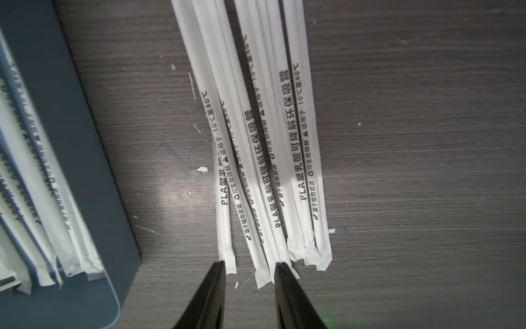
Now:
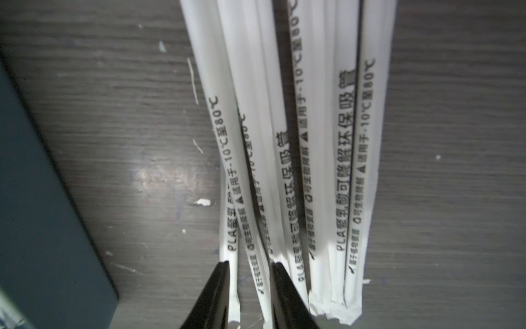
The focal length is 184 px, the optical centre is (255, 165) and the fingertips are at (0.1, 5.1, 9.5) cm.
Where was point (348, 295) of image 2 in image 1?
[318, 242]
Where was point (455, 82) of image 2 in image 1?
[355, 73]
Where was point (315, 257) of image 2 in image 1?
[285, 205]
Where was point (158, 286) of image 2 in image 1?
[171, 245]
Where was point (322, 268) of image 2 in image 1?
[292, 215]
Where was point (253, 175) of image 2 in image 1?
[233, 141]
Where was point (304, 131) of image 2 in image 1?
[261, 109]
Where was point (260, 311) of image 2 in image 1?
[252, 265]
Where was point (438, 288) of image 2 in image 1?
[391, 234]
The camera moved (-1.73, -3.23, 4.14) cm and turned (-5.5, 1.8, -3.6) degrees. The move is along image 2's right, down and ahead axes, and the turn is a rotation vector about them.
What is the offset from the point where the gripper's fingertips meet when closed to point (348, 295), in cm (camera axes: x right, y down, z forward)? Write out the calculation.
Match in image 1: (318, 242)
Lens distortion: small
Without the rotation = (318, 242) rotated by (5.5, -1.8, 3.6) degrees = (305, 225)
Disparity in y = 225 − 295 = -70 px
Pixels from centre = 225 − 165 = 60 px
Depth = (focal length × move down − pixels from centre × move ahead) / disparity = (184 × (-3.23) − 60 × 4.14) / (-70) = (-594.32 − 248.4) / (-70) = -842.72 / (-70) = 12.0 cm
Right of the camera ≈ 6.1 cm
Down from the camera ≈ 7.9 cm
Offset = (right, down, depth) − fingertips = (6.1, 7.9, 12.0) − (0.1, 5.1, 9.5) = (6.0, 2.8, 2.5) cm
Between the fingers? no
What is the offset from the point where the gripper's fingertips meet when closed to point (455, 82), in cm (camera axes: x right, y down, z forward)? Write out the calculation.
Match in image 1: (355, 73)
Lens distortion: small
Without the rotation = (355, 73) rotated by (5.5, -1.8, 3.6) degrees = (359, 58)
Disparity in x = 359 − 455 = -96 px
Pixels from centre = 359 − 255 = 104 px
Depth = (focal length × move right − pixels from centre × move ahead) / disparity = (184 × (-1.73) − 104 × 4.14) / (-96) = (-318.32 − 430.56) / (-96) = -748.88 / (-96) = 7.8 cm
Right of the camera ≈ 8.5 cm
Down from the camera ≈ -3.2 cm
Offset = (right, down, depth) − fingertips = (8.5, -3.2, 7.8) − (0.1, 5.1, 9.5) = (8.4, -8.3, -1.7) cm
Between the fingers? no
